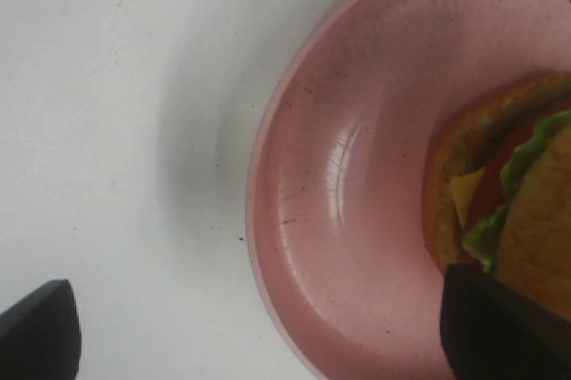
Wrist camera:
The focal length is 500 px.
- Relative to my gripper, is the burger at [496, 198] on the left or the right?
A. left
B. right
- B
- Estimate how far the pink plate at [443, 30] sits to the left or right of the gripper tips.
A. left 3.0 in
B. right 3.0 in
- B
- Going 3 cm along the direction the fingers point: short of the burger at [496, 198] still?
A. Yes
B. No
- A
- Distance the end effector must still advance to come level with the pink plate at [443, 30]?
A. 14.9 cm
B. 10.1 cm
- B
